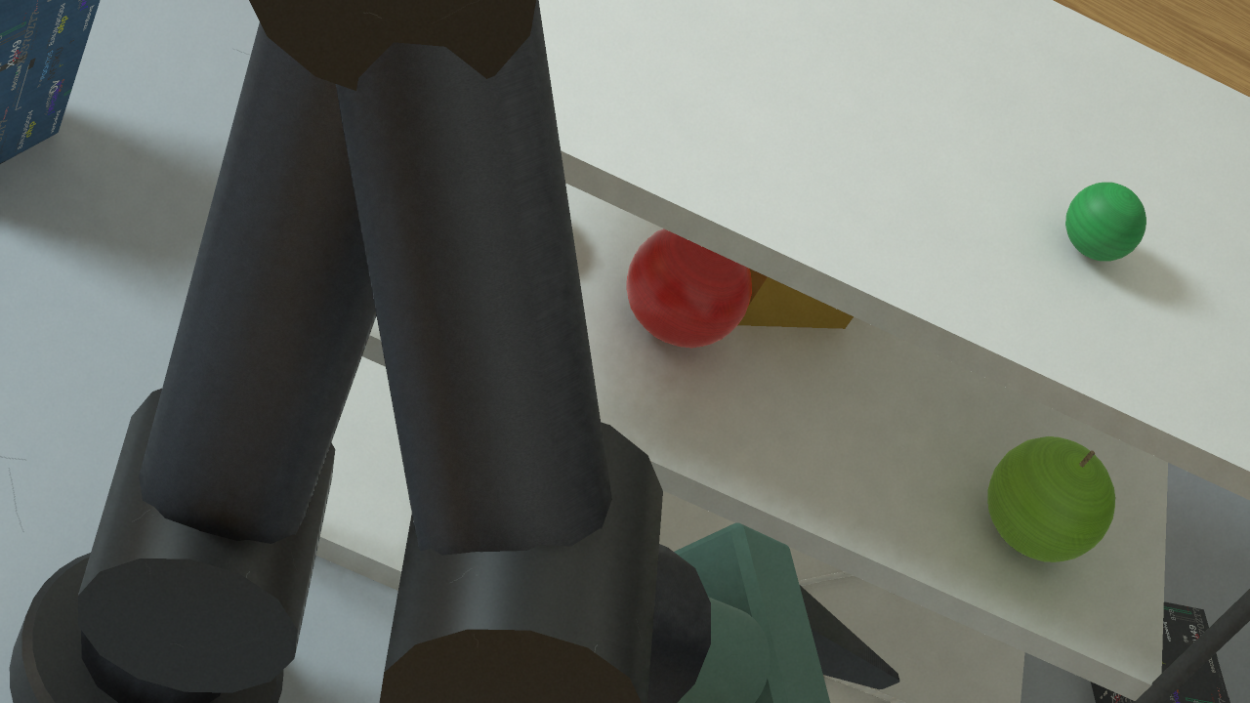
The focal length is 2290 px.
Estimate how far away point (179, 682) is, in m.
0.98
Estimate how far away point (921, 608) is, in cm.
128.5
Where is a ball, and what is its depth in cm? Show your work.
Position in the image: (1105, 221)
Opposite edges: (1065, 221), (1145, 221)
Size in pixels = 1145 - 1065 = 80 px
Physical size ≈ 3.5 cm
Distance = focal length · physical size / size in pixels = 2290 · 3.5 / 80 = 100.2 cm
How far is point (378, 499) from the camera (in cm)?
118.0
